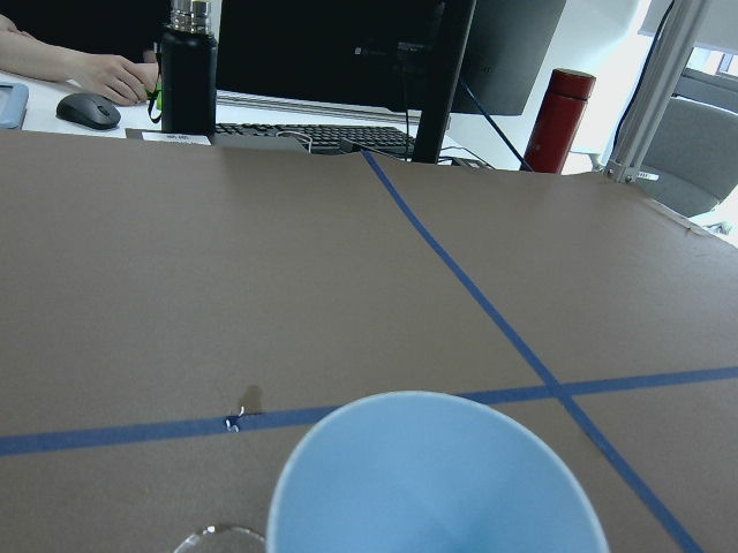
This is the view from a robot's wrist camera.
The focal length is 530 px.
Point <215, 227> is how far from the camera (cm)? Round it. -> 41
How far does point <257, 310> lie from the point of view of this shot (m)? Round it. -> 0.33
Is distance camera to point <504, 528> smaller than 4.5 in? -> no
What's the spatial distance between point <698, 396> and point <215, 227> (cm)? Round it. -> 36
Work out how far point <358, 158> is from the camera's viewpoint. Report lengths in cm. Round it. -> 63
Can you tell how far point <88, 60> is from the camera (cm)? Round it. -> 101
